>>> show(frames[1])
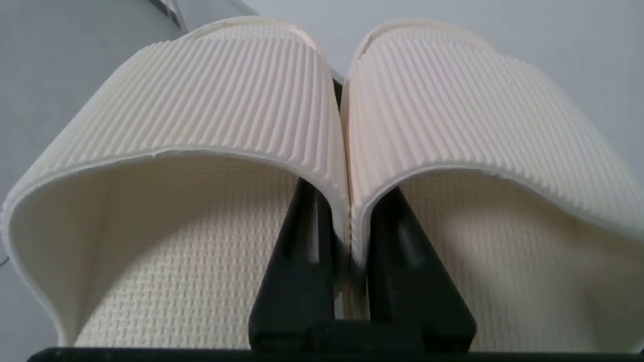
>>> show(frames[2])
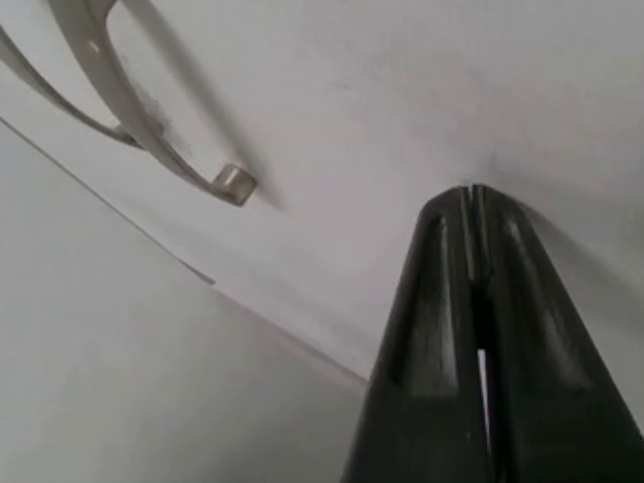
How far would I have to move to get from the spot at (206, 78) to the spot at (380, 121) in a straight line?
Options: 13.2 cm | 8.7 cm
8.7 cm
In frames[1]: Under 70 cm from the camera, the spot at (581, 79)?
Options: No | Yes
Yes
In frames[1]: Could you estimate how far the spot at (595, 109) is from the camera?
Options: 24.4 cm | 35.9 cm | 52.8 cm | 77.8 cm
35.9 cm
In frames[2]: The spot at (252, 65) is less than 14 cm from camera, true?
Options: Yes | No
No
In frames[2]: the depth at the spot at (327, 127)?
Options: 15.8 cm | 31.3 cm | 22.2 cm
22.2 cm
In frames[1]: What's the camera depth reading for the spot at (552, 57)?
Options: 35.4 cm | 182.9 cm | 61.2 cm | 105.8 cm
35.4 cm
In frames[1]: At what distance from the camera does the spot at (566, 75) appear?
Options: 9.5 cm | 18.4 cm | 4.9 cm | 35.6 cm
35.6 cm
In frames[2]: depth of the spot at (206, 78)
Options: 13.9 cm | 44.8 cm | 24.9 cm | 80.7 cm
24.9 cm
